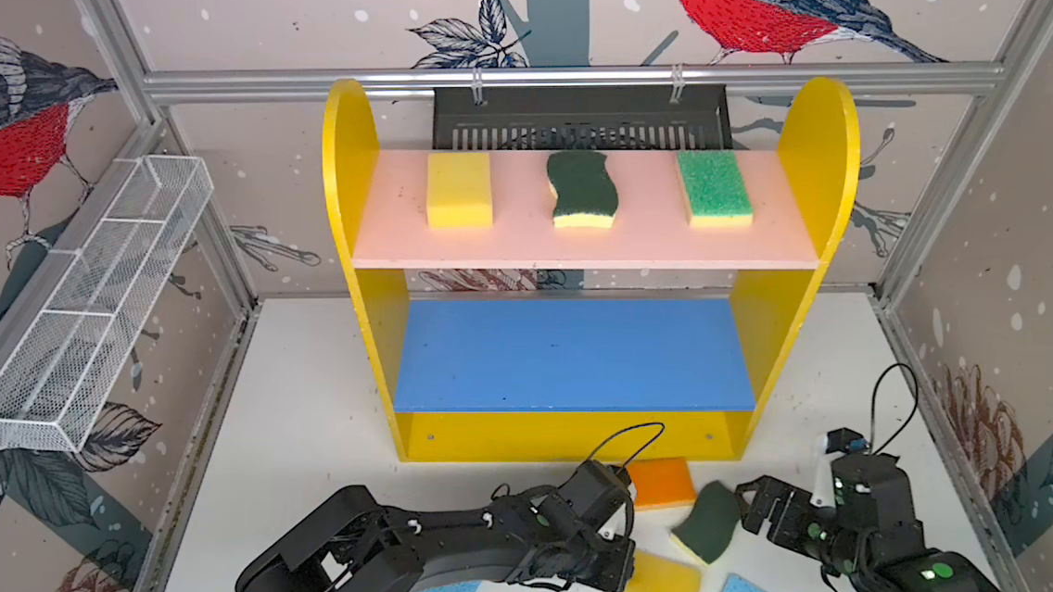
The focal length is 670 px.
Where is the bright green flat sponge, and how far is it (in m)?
(713, 183), 0.752 m
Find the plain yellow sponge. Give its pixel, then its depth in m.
(459, 188), 0.735 m
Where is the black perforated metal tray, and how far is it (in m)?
(615, 119), 1.086 m
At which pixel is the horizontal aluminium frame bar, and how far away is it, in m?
(152, 77), 0.935 m
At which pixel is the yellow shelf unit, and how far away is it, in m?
(455, 379), 0.932 m
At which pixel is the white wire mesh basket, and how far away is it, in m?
(57, 374), 0.726 m
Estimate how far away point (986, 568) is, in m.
0.910
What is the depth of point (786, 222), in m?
0.741
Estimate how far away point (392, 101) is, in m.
1.001
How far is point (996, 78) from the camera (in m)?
0.931
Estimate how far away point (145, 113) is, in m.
0.962
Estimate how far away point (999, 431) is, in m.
0.977
